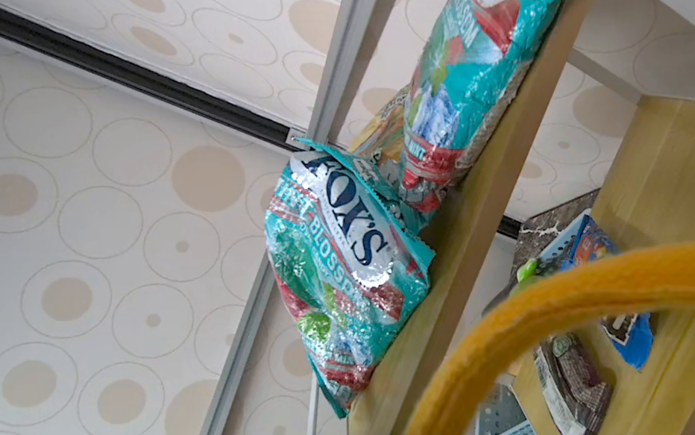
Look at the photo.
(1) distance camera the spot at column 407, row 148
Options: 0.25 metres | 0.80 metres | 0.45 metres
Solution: 0.25 metres
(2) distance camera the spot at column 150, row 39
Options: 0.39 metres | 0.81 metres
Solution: 0.81 metres
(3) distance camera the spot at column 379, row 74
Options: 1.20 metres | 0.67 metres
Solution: 0.67 metres
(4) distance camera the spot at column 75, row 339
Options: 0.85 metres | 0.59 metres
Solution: 0.85 metres
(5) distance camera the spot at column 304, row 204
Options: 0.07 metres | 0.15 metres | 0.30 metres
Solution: 0.30 metres
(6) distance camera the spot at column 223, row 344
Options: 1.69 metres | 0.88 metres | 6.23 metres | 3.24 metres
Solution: 0.88 metres
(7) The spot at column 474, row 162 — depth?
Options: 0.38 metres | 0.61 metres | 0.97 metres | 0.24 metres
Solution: 0.24 metres
